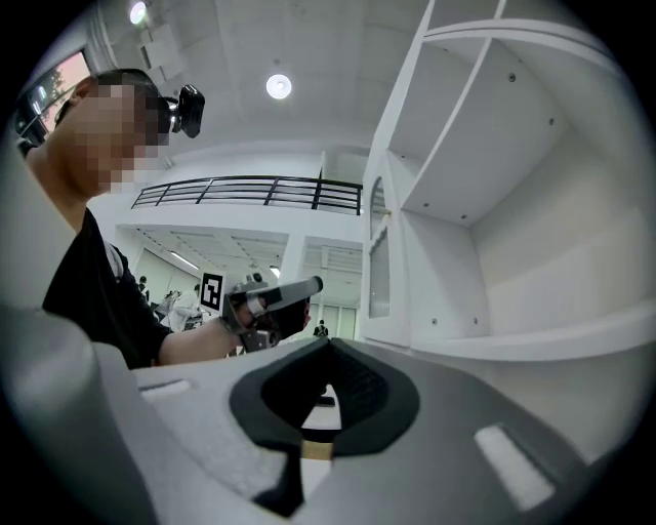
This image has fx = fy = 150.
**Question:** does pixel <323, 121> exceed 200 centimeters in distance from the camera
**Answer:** Yes

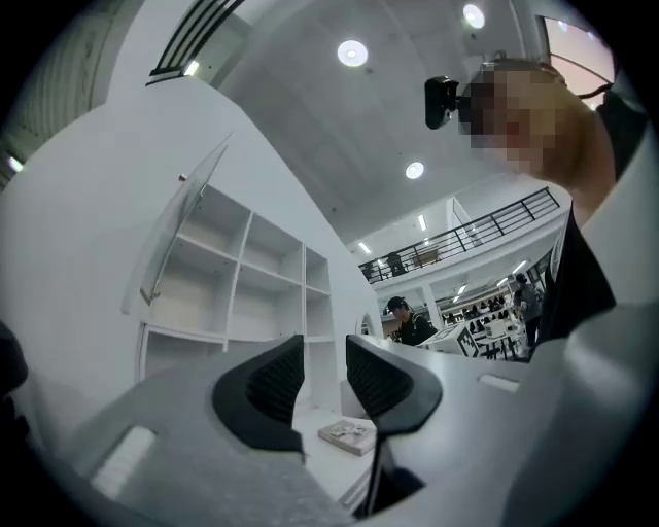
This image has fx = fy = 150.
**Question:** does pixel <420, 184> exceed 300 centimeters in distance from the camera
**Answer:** Yes

